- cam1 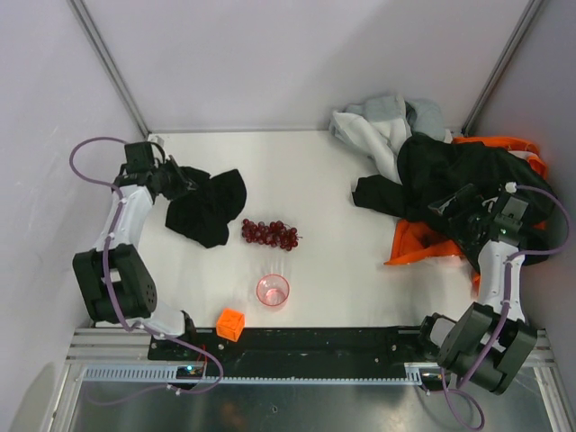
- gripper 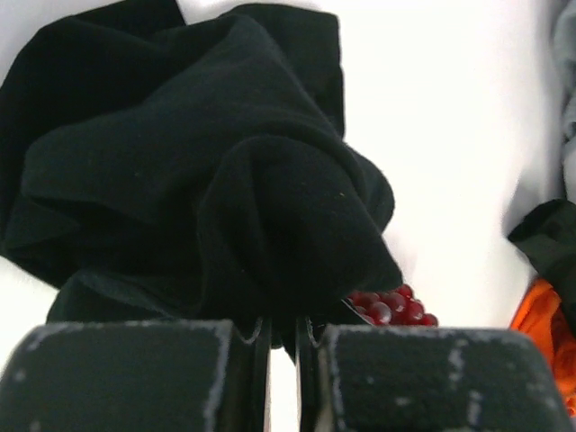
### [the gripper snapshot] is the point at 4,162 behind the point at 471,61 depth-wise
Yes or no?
No.

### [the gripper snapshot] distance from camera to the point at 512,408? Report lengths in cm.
Its depth is about 3.0cm.

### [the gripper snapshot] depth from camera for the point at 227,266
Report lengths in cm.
It's about 10.5cm away.

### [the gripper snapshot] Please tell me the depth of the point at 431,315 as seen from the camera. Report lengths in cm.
Close to 38.2cm.

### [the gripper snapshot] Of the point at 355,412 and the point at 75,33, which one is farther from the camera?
My answer is the point at 75,33.

